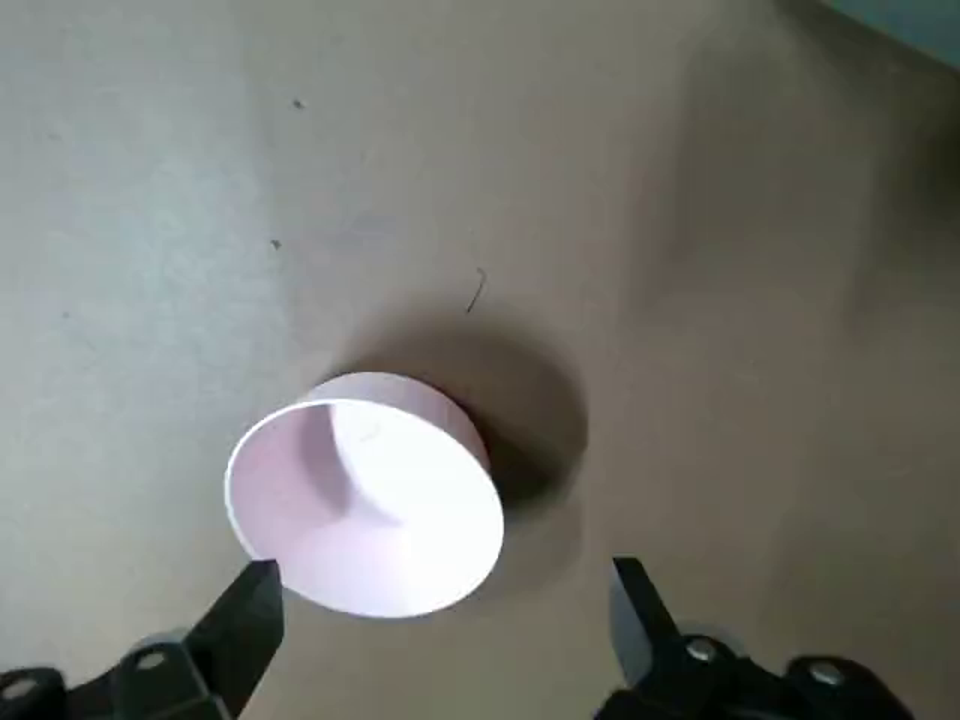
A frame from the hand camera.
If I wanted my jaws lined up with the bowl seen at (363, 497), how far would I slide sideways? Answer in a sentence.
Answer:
It comes to 5.4cm left.
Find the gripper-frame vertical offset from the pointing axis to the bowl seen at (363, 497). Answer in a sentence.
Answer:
Move the gripper 3.3cm down.
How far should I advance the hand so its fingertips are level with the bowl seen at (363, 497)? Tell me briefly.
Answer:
About 14.5cm along the axis.
